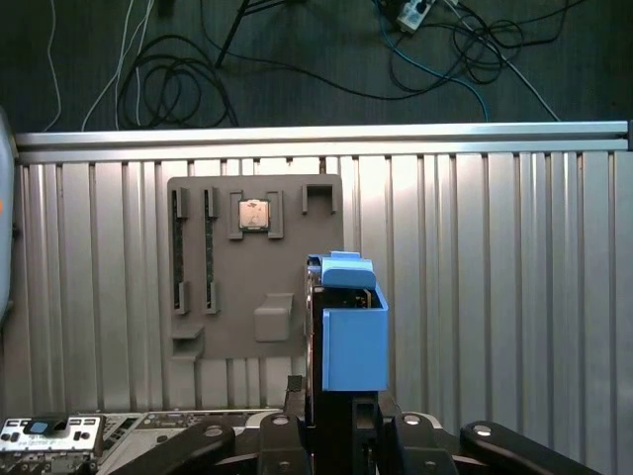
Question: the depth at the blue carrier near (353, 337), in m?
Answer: about 0.115 m

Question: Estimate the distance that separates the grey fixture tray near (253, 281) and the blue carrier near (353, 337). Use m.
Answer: about 0.363 m

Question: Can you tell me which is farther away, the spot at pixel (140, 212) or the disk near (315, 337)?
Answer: the spot at pixel (140, 212)

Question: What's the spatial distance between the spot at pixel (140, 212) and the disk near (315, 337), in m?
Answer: about 0.415 m

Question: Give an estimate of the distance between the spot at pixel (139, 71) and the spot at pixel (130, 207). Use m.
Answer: about 1.060 m

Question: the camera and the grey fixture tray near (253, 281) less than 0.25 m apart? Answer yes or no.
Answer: no

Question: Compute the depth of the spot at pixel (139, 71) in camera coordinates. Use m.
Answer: about 1.307 m

